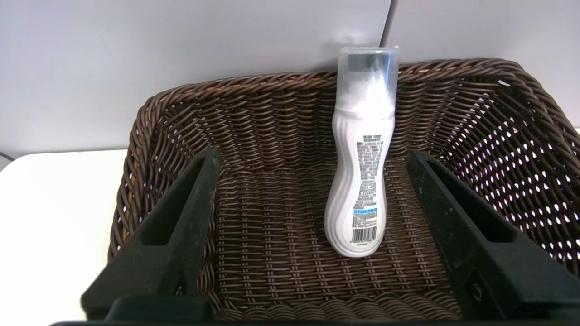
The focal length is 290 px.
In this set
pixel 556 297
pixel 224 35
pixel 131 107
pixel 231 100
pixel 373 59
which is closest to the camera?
pixel 556 297

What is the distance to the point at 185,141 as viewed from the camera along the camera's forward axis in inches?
9.92

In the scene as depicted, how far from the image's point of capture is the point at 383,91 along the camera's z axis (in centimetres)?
19.1

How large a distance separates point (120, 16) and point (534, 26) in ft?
0.942

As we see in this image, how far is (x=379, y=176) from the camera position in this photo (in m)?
0.211

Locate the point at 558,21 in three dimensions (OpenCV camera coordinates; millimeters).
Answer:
(190, -101, 204)

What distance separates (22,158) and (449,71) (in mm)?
451

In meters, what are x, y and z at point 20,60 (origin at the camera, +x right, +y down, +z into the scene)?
(-0.205, -0.080, 0.221)

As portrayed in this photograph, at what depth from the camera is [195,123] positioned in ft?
0.818

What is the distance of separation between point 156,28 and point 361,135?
0.159 m

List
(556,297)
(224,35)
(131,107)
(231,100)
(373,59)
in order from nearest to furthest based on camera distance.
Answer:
(556,297), (373,59), (224,35), (231,100), (131,107)

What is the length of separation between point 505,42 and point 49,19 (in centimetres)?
32.4

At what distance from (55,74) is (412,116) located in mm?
306

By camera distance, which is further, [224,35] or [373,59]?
[224,35]

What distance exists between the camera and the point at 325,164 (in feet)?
0.988

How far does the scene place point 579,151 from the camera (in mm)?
193

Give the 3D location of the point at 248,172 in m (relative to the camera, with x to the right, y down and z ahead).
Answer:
(-0.042, 0.007, 0.300)

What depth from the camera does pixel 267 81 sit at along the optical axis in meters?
0.231

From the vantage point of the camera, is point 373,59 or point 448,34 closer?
point 373,59

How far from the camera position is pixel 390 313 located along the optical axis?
0.688 ft

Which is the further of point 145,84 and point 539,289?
point 145,84

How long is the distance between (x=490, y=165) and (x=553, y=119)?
60mm

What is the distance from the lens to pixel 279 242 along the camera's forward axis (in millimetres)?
266
